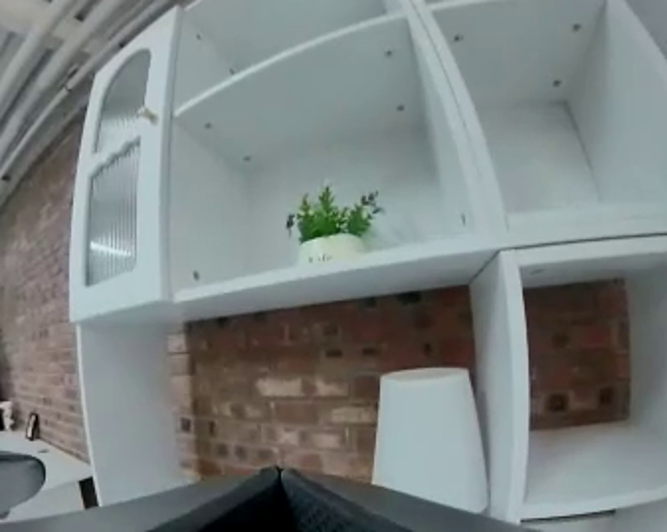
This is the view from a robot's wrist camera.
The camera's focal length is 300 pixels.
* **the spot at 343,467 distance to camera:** 548 mm.
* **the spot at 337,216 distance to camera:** 497 mm.
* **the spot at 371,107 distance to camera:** 527 mm.
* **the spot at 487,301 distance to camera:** 349 mm.
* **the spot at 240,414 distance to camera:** 645 mm.
